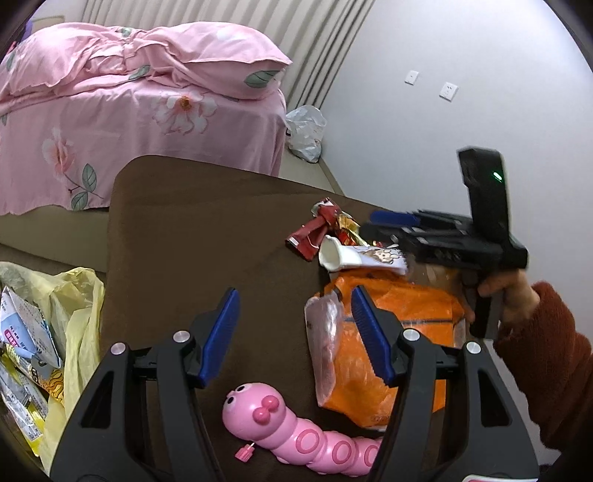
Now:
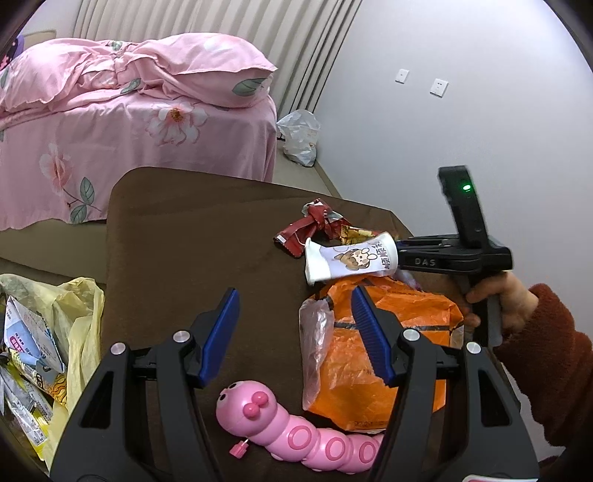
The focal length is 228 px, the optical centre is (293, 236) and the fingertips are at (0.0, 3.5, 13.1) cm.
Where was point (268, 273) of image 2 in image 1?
[276, 274]
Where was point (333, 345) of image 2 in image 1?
[343, 339]
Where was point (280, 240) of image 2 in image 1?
[293, 242]
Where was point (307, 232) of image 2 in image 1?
[318, 234]
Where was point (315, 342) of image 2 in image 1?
[327, 333]
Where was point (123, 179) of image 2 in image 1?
[127, 167]
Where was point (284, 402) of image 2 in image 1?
[292, 405]
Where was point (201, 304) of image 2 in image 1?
[206, 303]
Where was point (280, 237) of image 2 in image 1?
[292, 239]
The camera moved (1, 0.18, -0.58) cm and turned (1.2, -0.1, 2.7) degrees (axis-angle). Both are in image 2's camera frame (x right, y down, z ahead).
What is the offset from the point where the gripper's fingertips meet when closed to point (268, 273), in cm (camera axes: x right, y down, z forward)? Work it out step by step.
Match in image 1: (276, 274)
Lens distortion: small
Corrected for the turn = (276, 274) rotated by (-1.2, 0.1, -2.7) degrees = (278, 280)
Parallax in x = 278 − 268 = 10 px
Pixels from centre = 278 − 293 = -15 px
Depth = (focal length × move right − pixels from centre × move ahead) ÷ parallax = (228 × 1 − (-15) × (-0.58)) ÷ 10 = (228 − 8.7) ÷ 10 = 219.3 ÷ 10 = 21.9 cm
Right of the camera = (x − centre x) × depth ÷ focal length = (268 − 293) × 21.9 ÷ 228 = -2.4 cm
Down from the camera = (y − centre y) × depth ÷ focal length = (273 − 236) × 21.9 ÷ 228 = 3.6 cm
From the fingertips = (right, down, depth) − fingertips = (-2.4, 3.6, 21.9) − (0.0, 3.5, 13.1) = (-2.4, 0.1, 8.8) cm
Between the fingers? no
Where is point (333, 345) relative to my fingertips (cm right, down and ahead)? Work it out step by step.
Match in image 1: (343, 339)
Lens distortion: too large to triangulate
Depth ≈ 13.6 cm
Right of the camera ≈ 2.6 cm
Down from the camera ≈ 7.1 cm
From the fingertips = (right, down, depth) − fingertips = (2.6, 7.1, 13.6) − (0.0, 3.5, 13.1) = (2.6, 3.6, 0.5) cm
Between the fingers? no
